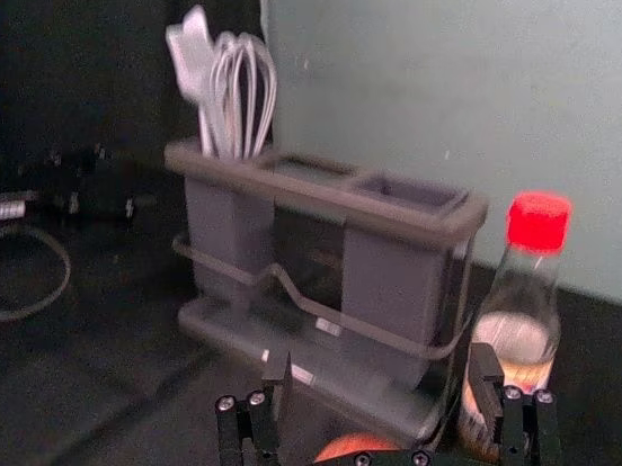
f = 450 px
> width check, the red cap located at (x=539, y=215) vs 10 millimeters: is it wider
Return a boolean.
True
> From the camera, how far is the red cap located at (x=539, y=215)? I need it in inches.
8.7
